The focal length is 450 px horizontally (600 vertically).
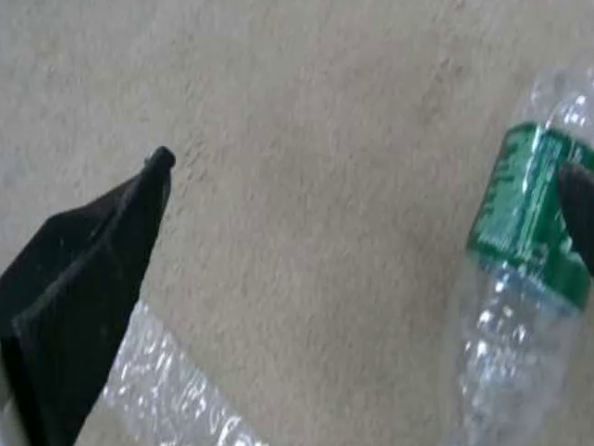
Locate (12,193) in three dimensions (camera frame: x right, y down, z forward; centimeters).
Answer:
(-19.8, -1.6, 33.1)

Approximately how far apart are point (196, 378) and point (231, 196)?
0.267 ft

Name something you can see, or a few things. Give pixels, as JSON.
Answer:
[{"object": "green-labelled plastic bottle", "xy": [536, 240]}]

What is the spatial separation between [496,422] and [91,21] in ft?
1.11

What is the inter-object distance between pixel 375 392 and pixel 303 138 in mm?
118

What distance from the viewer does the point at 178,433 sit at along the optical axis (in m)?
0.26

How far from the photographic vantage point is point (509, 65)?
0.25 metres

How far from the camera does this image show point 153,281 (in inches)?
11.17

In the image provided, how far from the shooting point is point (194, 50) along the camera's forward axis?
0.32 metres

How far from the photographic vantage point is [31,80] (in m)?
0.35

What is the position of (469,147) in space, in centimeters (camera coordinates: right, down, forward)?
(9.8, -3.2, 24.8)

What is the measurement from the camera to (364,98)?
27.2 cm

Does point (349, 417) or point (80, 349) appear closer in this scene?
point (80, 349)

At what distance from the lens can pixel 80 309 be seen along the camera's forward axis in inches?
3.54

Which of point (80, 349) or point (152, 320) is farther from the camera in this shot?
point (152, 320)

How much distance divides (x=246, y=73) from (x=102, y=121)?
10.7cm

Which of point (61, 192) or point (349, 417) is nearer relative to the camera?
point (349, 417)

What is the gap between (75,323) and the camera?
0.09 m
